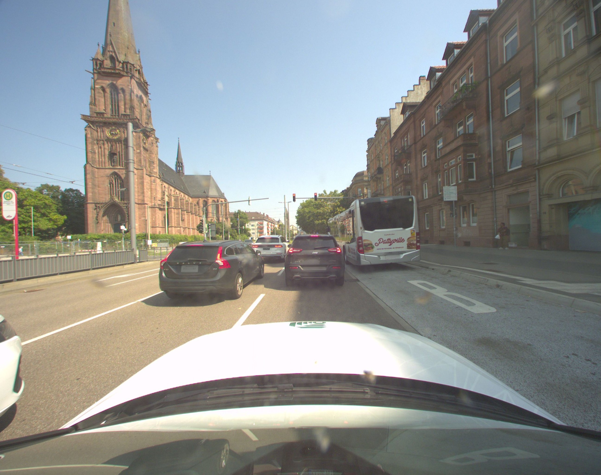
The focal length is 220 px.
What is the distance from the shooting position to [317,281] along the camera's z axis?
23.5 feet

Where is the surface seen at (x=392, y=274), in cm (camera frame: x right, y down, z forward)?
(322, 141, 828)

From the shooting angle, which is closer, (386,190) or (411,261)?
(411,261)

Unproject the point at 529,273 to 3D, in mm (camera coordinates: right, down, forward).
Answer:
(6700, 1096, 6702)

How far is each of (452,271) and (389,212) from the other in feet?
9.71

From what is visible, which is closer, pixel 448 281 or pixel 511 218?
pixel 448 281

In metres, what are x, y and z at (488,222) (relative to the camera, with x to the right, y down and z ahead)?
(13.40, -0.96, 16.42)

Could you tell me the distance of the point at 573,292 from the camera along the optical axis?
4.41m

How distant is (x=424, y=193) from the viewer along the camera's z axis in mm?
26099

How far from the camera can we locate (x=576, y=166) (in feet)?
36.6

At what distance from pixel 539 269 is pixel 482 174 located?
11.9 m

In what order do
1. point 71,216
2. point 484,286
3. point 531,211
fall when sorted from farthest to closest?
point 71,216 > point 531,211 > point 484,286

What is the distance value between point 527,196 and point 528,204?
56cm

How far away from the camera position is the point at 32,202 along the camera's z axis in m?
41.9

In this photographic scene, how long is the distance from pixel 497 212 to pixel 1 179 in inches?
2985

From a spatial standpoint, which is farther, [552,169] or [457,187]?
[457,187]

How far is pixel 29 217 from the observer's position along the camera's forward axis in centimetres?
4291

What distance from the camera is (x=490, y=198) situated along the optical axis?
16190mm

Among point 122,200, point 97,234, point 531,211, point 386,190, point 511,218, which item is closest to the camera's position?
point 531,211

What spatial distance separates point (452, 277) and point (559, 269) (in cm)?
378

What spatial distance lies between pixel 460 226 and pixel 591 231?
8336 millimetres

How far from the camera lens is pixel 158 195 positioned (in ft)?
223

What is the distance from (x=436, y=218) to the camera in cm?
2353
